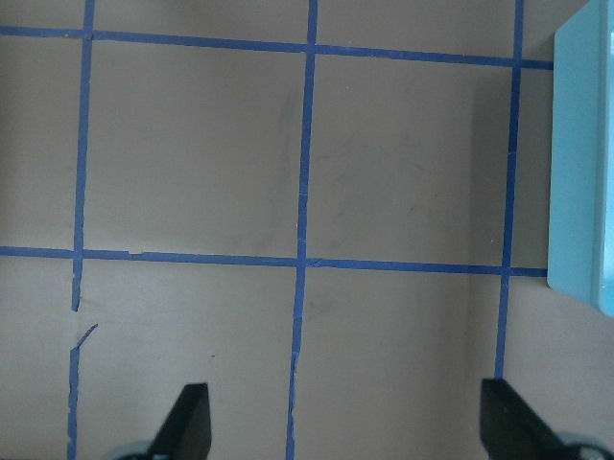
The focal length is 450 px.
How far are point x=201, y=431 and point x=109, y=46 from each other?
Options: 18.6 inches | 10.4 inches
18.6 inches
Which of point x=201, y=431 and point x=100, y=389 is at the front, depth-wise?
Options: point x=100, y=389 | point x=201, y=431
point x=201, y=431
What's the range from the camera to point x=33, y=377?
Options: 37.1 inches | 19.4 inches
19.4 inches
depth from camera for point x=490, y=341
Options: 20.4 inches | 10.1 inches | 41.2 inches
20.4 inches
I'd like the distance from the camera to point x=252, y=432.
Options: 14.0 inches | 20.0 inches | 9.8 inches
20.0 inches
